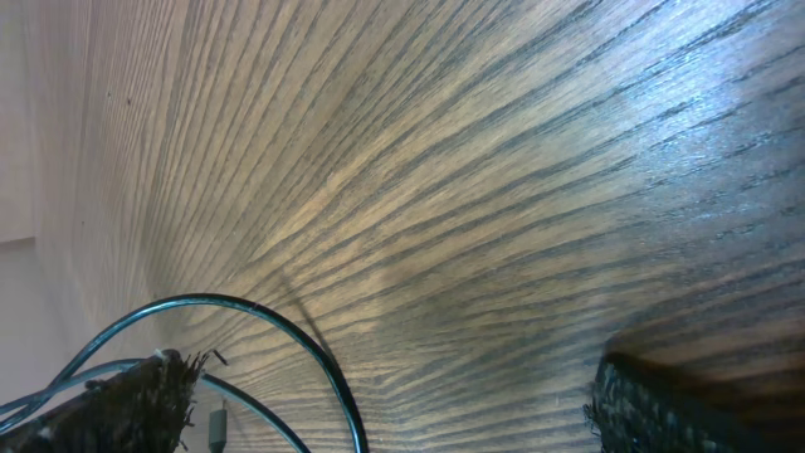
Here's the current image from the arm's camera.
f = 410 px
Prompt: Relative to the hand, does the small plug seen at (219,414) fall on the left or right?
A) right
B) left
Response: B)

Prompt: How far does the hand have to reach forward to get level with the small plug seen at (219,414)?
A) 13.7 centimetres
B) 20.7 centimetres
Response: A)

